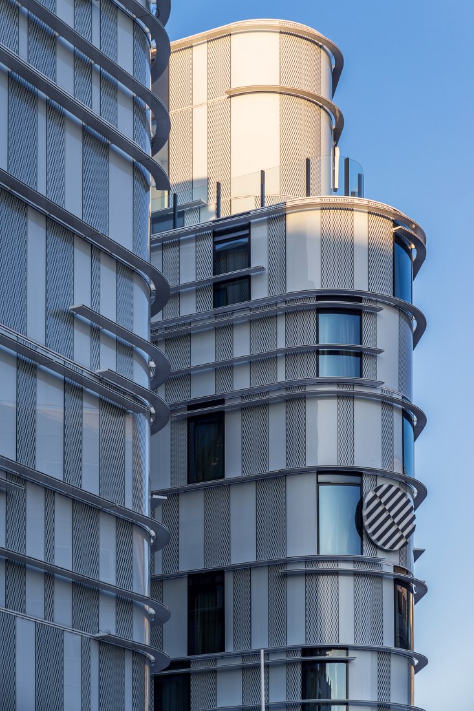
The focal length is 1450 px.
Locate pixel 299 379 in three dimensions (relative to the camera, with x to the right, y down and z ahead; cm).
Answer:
(220, 85, 5091)

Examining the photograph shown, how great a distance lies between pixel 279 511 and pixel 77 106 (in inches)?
704

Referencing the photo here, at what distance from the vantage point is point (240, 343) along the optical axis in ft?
174

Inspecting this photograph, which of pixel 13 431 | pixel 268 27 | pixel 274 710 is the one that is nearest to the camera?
pixel 13 431

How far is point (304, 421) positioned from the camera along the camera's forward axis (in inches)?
1998

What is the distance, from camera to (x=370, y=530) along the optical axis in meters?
49.2

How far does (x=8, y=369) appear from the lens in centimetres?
3431

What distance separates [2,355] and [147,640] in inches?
373

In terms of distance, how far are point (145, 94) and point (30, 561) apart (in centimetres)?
1474

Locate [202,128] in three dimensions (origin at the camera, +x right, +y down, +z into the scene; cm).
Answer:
(-148, -979, 6278)

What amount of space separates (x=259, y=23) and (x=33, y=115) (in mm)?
27989

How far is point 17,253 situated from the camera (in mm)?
35219

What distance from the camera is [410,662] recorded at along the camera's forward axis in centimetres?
4981

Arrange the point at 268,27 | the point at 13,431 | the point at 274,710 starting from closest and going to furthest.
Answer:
the point at 13,431 → the point at 274,710 → the point at 268,27

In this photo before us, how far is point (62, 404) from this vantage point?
36.2m

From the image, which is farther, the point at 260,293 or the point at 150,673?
the point at 260,293

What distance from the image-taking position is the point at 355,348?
51156 mm

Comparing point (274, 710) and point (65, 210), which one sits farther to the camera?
point (274, 710)

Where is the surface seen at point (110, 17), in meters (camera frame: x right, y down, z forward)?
(-3.56, -9.50, 40.78)

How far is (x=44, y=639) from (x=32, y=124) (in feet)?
41.8

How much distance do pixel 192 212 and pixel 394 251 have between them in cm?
823

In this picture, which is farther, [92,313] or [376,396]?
[376,396]

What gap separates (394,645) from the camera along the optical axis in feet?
161
